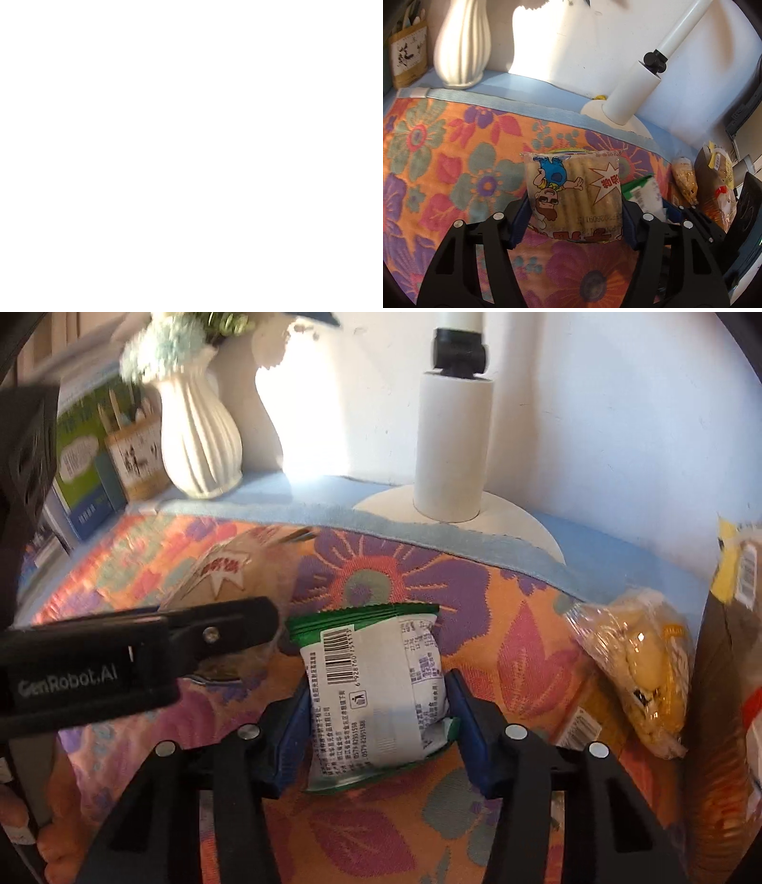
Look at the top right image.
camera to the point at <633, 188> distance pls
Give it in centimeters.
Approximately 13.0 cm.
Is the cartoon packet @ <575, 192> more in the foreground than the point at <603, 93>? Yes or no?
Yes.
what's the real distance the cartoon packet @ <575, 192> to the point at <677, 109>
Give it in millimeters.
Approximately 351 mm.
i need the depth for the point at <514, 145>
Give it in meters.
Approximately 0.134 m.
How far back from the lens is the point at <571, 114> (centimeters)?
Approximately 17.0 cm.
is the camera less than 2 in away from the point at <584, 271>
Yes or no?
No.
